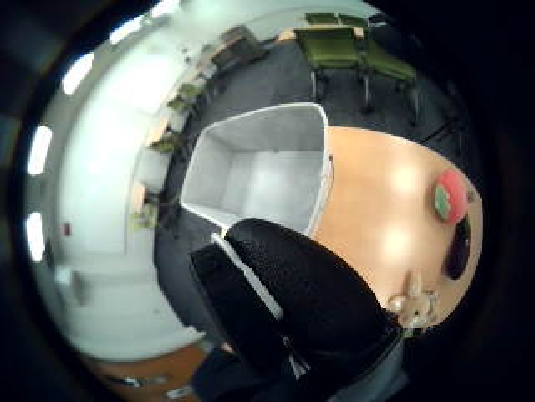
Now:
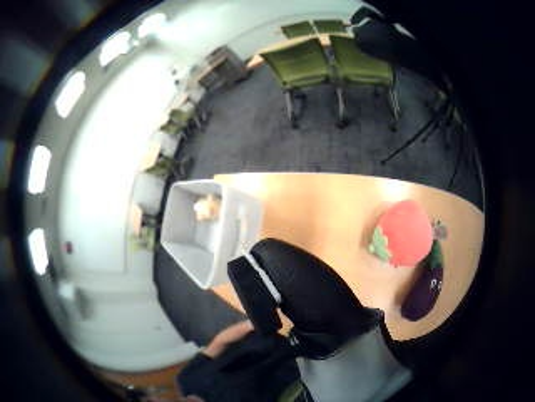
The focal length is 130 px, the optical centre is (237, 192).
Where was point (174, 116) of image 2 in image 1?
[183, 92]
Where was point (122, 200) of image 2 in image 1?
[125, 176]
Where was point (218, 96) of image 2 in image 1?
[231, 74]
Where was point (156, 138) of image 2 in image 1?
[163, 112]
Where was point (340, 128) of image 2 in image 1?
[364, 114]
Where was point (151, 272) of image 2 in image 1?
[151, 252]
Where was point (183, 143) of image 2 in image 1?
[191, 119]
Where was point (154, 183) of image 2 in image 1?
[159, 159]
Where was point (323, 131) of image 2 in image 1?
[348, 115]
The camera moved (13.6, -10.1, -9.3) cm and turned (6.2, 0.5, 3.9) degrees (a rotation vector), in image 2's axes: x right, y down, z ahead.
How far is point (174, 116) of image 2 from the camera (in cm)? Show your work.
Match in image 1: (183, 92)
Lens distortion: too large to triangulate
Estimated depth ≈ 223.3 cm
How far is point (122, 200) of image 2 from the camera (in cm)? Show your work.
Match in image 1: (125, 176)
Lens distortion: too large to triangulate
Estimated depth ≈ 217.4 cm
